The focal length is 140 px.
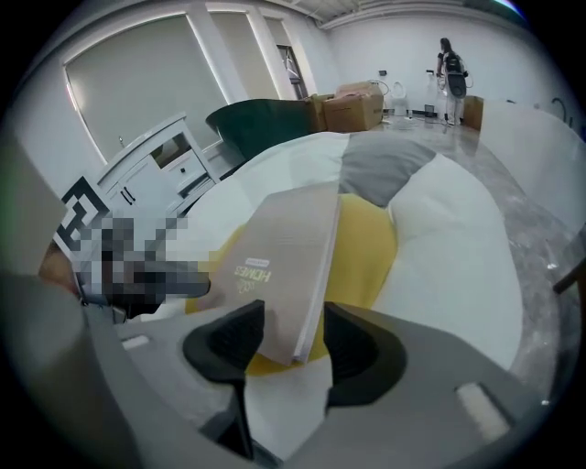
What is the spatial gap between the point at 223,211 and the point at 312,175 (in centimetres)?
32.1

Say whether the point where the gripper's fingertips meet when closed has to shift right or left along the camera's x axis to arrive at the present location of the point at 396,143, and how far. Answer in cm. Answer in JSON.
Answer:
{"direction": "right", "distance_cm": 29.0}

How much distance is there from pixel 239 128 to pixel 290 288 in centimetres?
149.0

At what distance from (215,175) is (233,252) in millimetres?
1188

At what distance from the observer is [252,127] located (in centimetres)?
106.7

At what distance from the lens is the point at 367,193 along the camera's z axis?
0.300 m

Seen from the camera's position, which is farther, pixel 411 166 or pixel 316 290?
pixel 411 166

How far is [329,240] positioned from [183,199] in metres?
1.261

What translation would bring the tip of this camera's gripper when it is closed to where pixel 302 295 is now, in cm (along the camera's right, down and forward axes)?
(1.5, -0.2, 0.7)

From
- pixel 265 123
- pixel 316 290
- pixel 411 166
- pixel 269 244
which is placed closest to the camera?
pixel 316 290

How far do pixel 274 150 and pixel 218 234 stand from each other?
438 millimetres

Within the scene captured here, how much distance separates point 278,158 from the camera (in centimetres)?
52.8

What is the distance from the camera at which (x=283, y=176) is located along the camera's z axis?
465 millimetres

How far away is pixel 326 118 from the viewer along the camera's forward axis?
160.3 cm

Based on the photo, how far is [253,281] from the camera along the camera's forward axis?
5.27 inches

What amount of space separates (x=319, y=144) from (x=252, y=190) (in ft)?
1.025

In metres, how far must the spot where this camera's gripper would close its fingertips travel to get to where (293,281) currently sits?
0.020

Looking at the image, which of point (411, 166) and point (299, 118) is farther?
point (299, 118)

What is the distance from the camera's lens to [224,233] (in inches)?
15.31

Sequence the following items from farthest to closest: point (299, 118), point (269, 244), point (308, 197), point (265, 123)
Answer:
point (299, 118)
point (265, 123)
point (308, 197)
point (269, 244)

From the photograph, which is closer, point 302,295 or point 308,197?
point 302,295

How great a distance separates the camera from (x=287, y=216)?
170 millimetres

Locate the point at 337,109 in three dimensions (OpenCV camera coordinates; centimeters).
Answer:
(57.7, -166.1, 140.1)

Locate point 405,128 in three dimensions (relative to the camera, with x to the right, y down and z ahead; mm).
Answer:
(1462, -1403, 1242)

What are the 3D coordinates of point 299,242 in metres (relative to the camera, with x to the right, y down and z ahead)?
(0.007, 0.007, 0.142)

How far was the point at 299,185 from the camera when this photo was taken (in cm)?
42.3
